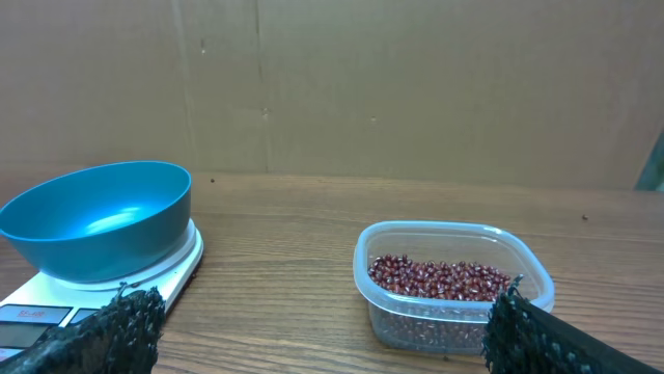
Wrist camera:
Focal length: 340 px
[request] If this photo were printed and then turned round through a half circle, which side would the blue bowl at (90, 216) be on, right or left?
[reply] right
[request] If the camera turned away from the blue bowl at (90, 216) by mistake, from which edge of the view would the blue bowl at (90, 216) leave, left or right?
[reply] left
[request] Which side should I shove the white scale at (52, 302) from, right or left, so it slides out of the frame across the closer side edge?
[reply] right
